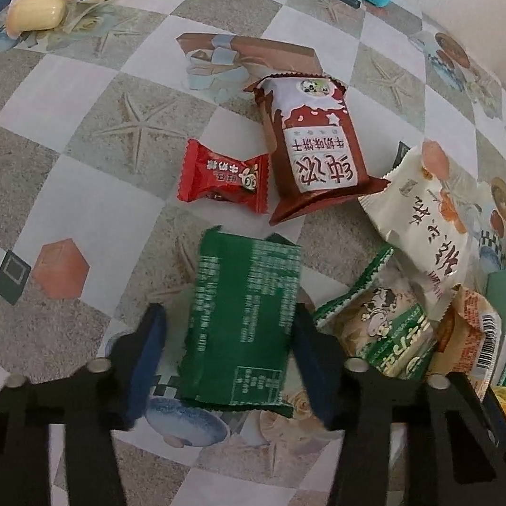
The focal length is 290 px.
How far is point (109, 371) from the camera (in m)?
0.072
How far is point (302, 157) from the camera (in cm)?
12.3
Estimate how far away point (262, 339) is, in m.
0.107
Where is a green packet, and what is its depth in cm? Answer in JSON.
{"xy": [231, 366], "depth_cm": 10.5}
